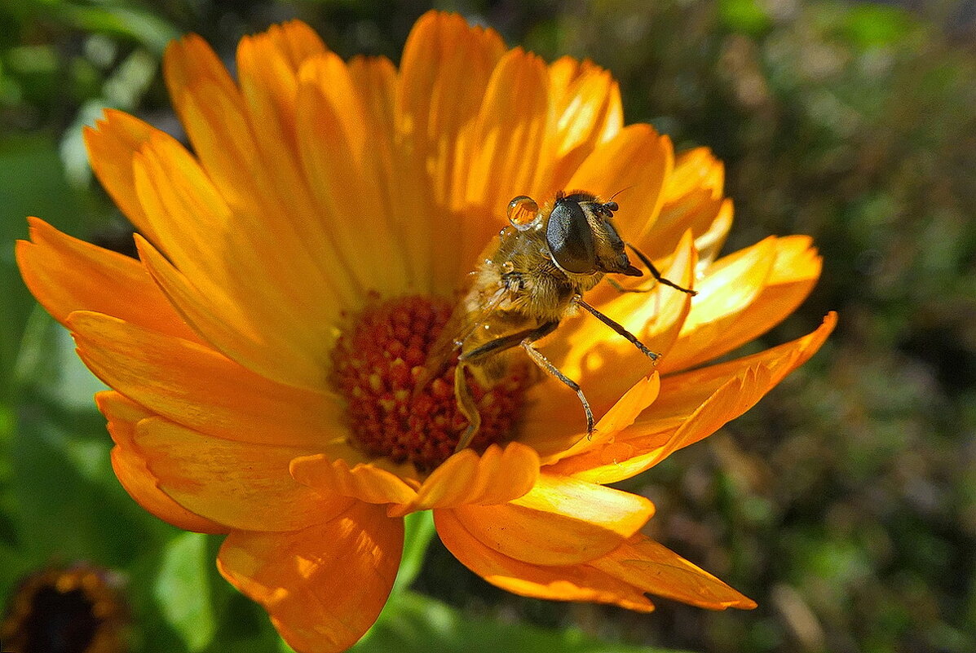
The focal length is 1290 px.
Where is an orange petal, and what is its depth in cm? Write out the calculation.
Pixel: (439, 137)
Endpoints: (426, 291), (448, 14)
Size in the image = √((448 − 426)² + (291 − 14)²) = 278 px
Physical size ≈ 1.7 cm
Distance from the camera = focal length × physical size / size in the image = 1290 × 1.7 / 278 = 7.9 cm
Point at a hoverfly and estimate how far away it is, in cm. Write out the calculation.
Pixel: (535, 292)
Endpoints: (421, 386), (615, 202)
Size in the image = √((615 − 421)² + (386 − 202)²) = 267 px
Physical size ≈ 1.4 cm
Distance from the camera = focal length × physical size / size in the image = 1290 × 1.4 / 267 = 6.8 cm
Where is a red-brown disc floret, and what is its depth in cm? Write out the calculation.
Pixel: (395, 394)
Endpoints: (343, 334), (490, 443)
Size in the image = √((490 − 343)² + (443 − 334)²) = 183 px
Physical size ≈ 1.1 cm
Distance from the camera = focal length × physical size / size in the image = 1290 × 1.1 / 183 = 7.8 cm
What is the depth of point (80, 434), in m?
0.08
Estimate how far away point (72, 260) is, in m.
0.06
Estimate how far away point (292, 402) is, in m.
0.07
